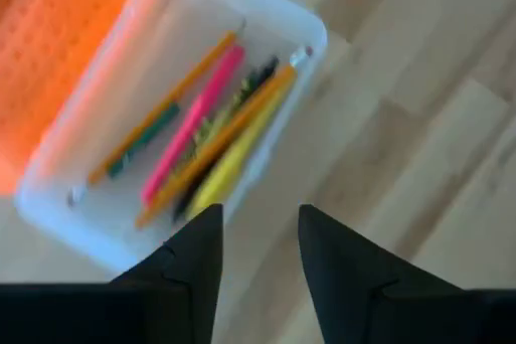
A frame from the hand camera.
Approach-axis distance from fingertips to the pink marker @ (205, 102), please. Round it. 0.14 m
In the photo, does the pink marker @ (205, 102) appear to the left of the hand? Yes
